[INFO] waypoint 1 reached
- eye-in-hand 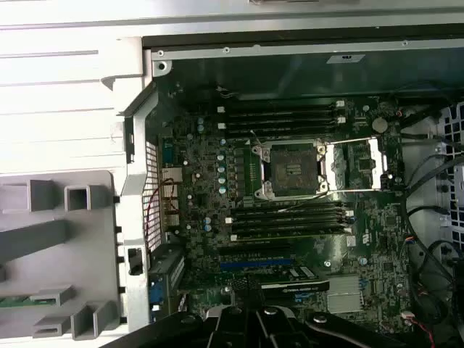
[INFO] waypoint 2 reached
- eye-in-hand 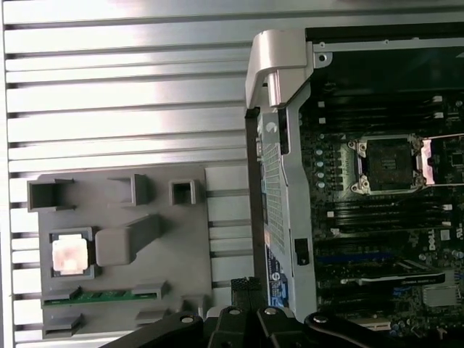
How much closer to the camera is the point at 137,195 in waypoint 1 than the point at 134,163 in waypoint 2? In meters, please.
0.17
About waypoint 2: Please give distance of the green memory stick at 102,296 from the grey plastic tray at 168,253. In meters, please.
0.09
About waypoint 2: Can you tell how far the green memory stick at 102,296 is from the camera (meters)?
0.35
